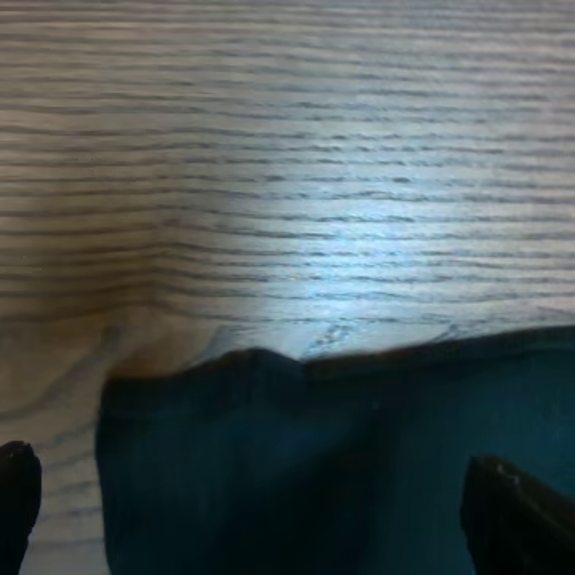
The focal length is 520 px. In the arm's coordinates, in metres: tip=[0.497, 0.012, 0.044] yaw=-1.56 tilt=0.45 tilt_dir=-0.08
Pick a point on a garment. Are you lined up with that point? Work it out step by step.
Garment: pixel (283, 462)
Where the gripper would land: (244, 409)
Gap right in the picture: about 0.011 m
Gap up in the picture: about -0.015 m
Picture right, in the arm's axes = (cos(yaw), sin(yaw)) = (cos(-1.56), sin(-1.56)) = (0.011, -1.000)
Picture up, in the arm's axes = (-sin(yaw), cos(yaw)) = (1.000, 0.011)
Move = gap right * picture right + gap up * picture up = 0.011 * (0.011, -1.000) + (-0.015) * (1.000, 0.011) = (-0.015, -0.011) m
Target = tip + move = (0.497, 0.012) + (-0.015, -0.011) = (0.482, 0.001) m
Distance to move = sqrt((-0.015)^2 + (-0.011)^2) = 0.019 m
Lined up (within 0.02 m)? 0.019 < 0.02, so yes
